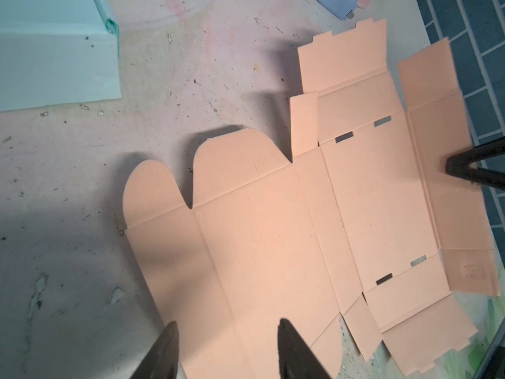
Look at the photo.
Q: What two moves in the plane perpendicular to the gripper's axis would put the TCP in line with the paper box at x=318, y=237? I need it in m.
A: Go 0.087 metres to the right and 0.025 metres down.
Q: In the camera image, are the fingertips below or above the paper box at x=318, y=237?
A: In the camera image, the fingertips are below the paper box at x=318, y=237.
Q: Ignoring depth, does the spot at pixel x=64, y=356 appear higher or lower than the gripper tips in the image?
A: The spot at pixel x=64, y=356 is lower in the image.
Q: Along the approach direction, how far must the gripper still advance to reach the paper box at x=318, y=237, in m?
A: 0.102 metres in the pointing direction.
